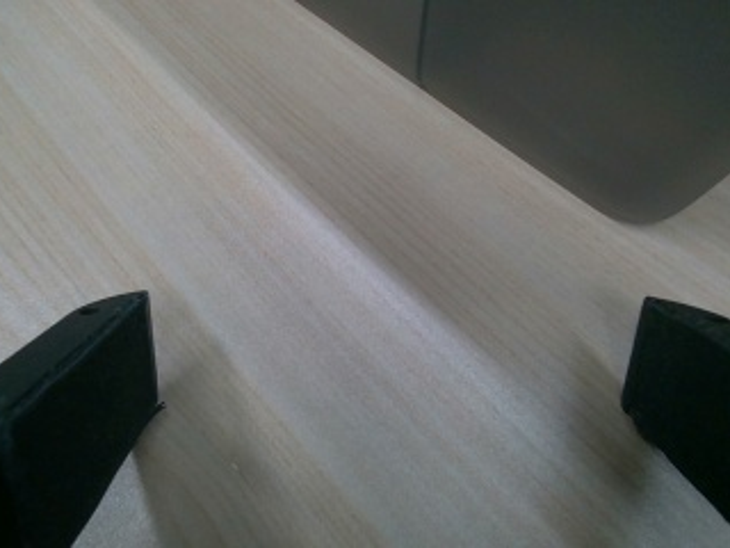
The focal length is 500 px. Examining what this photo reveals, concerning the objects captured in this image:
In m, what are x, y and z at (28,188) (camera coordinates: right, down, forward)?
(-0.083, -0.021, 0.117)

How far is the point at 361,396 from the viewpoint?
0.319 ft

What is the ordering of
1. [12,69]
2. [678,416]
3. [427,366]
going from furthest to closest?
1. [12,69]
2. [427,366]
3. [678,416]

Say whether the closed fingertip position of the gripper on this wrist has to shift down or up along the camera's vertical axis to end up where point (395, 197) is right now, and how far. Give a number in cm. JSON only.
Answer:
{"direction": "up", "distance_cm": 2.5}

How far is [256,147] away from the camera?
0.125m

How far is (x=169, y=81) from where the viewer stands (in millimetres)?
135

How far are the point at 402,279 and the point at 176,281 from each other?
0.050m

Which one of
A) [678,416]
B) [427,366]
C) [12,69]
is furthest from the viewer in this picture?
[12,69]

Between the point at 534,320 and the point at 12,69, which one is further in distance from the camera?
the point at 12,69

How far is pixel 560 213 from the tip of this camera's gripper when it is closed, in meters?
0.048

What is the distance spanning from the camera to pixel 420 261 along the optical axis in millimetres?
112

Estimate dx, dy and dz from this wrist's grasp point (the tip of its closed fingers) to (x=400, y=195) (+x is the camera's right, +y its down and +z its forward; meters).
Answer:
(0.005, -0.025, 0.007)

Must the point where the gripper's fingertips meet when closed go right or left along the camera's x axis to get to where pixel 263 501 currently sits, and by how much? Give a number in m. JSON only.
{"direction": "left", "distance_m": 0.021}

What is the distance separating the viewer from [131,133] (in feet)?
0.413

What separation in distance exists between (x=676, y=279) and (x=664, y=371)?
0.045 metres

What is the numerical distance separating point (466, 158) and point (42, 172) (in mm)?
106

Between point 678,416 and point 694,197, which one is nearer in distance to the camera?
point 678,416

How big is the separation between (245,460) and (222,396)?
13 millimetres

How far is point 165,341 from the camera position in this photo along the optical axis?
10.1 cm

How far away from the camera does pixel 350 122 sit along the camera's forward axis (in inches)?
5.12

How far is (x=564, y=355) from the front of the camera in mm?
103

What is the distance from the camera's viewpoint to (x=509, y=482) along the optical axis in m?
0.091

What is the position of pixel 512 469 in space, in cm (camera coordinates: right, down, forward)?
(2.7, 3.6, 9.2)

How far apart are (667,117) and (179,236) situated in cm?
10.1

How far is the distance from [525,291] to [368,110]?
6.2cm

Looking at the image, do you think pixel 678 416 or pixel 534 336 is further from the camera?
pixel 534 336

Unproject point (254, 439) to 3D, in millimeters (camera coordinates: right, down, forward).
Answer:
(-21, 31, 93)
